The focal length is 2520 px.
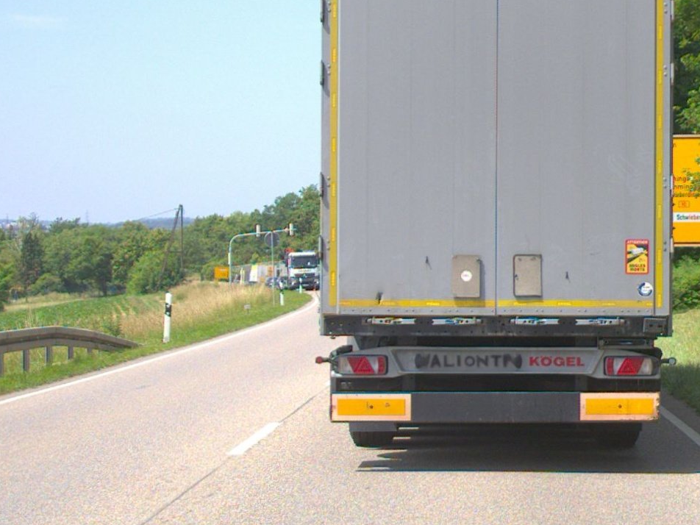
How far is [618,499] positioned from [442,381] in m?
2.57

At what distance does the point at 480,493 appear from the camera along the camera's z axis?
55.2ft

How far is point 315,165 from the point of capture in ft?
57.8

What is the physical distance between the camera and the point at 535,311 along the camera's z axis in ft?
57.3

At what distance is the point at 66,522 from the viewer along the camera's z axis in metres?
15.2

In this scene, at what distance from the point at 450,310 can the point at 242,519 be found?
300cm

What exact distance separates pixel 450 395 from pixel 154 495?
2433mm

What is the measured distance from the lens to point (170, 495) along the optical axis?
1679 cm

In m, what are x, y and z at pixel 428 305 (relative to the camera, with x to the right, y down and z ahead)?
(0.54, 0.29, 17.46)

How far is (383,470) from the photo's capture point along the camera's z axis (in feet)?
59.7

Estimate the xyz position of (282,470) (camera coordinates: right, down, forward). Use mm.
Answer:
(-489, 1514, 18469)

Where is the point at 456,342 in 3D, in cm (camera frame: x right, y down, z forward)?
(89, 66, 2090)

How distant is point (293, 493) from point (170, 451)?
386 cm

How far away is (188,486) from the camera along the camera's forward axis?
57.0ft

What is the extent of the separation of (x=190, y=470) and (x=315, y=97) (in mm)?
3060

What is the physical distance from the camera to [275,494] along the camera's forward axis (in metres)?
16.7

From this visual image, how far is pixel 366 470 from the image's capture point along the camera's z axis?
18.2 metres
